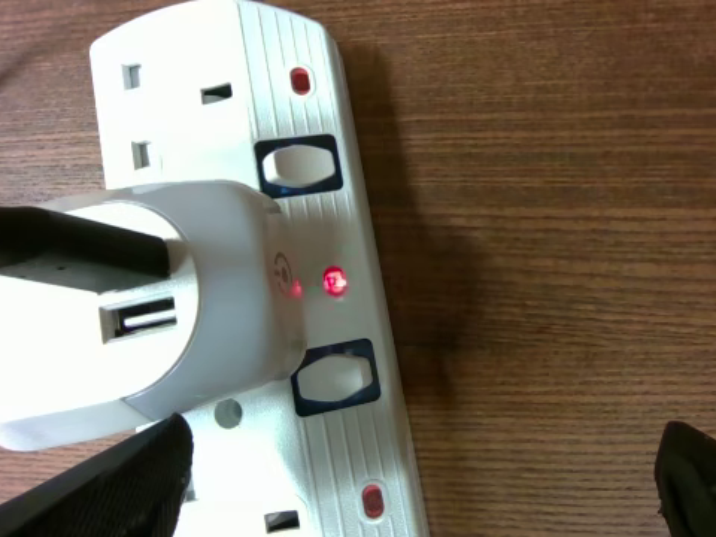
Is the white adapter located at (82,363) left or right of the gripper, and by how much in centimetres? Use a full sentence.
The sideways correction needed to align the end effector with the white adapter located at (82,363) is 6.2 cm to the left.
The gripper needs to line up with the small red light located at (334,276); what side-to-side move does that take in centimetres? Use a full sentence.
Measured sideways from the fingers, the position of the small red light located at (334,276) is 2.2 cm to the left.
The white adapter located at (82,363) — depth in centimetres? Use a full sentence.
The camera sees the white adapter located at (82,363) at a depth of 8.7 cm.
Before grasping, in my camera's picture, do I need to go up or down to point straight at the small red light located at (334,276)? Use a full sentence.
Aiming the end effector at the small red light located at (334,276) requires, in the camera image, a move up.
